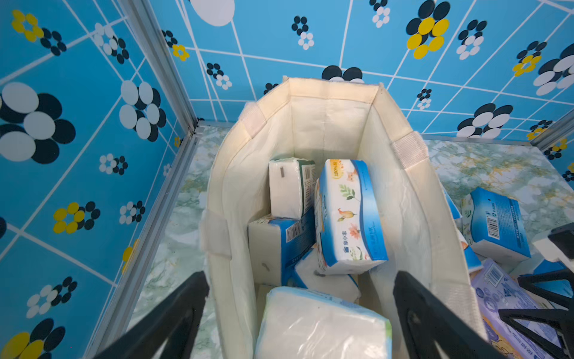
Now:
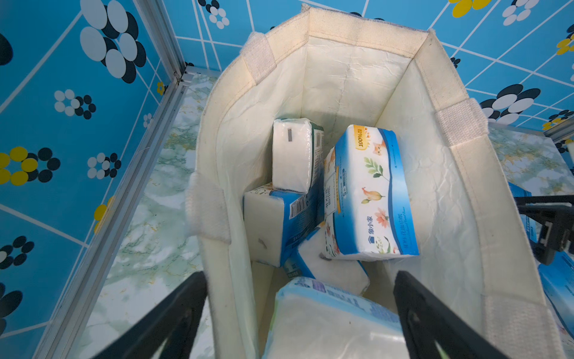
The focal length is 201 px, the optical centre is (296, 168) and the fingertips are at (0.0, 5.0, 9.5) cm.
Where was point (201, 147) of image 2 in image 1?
[210, 190]
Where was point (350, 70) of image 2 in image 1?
[327, 116]
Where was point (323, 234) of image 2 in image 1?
[315, 253]
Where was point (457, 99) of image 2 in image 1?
[405, 132]
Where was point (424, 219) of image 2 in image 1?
[394, 230]
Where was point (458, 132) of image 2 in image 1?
[408, 157]
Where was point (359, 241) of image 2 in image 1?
[336, 251]
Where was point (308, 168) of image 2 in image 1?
[300, 198]
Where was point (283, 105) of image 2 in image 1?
[276, 149]
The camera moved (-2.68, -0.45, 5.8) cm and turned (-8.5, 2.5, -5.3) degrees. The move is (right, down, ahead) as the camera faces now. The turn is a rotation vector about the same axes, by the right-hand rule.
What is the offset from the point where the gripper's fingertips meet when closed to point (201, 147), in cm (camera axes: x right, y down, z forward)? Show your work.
Same point in image 1: (210, 190)
Lens distortion: small
Without the rotation = (210, 190) rotated by (8.5, -2.5, 5.3) degrees = (199, 152)
Shift in y = 152 - 147 = 5 px, too small to triangulate
Depth ≈ 12.6 cm
Right of the camera = (x - centre x) · depth / focal length = (201 - 296) · 12.6 / 201 = -6.0 cm
Down from the camera = (y - centre y) · depth / focal length = (147 - 168) · 12.6 / 201 = -1.3 cm
From the fingertips = (right, down, depth) - fingertips = (-6.0, -1.3, 12.6) - (0.0, 5.0, 9.5) = (-6.0, -6.3, 3.1) cm
Between the fingers? no
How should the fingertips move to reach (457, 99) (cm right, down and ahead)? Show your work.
Same point in image 1: (405, 132)
Lens distortion: small
Without the rotation = (405, 132) rotated by (8.5, -2.5, 5.3) degrees = (402, 112)
Shift in x = 402 - 457 = -55 px
Pixels from centre = 402 - 296 = 106 px
Depth = (focal length · move right - pixels from centre · move ahead) / shift = (201 · (-2.68) - 106 · 5.8) / (-55) = (-538.68 - 614.8) / (-55) = -1153.48 / (-55) = 21.0 cm
Right of the camera ≈ 16.9 cm
Down from the camera ≈ -6.8 cm
From the fingertips = (right, down, depth) - fingertips = (16.9, -6.8, 21.0) - (0.0, 5.0, 9.5) = (16.9, -11.8, 11.5) cm
Between the fingers? no
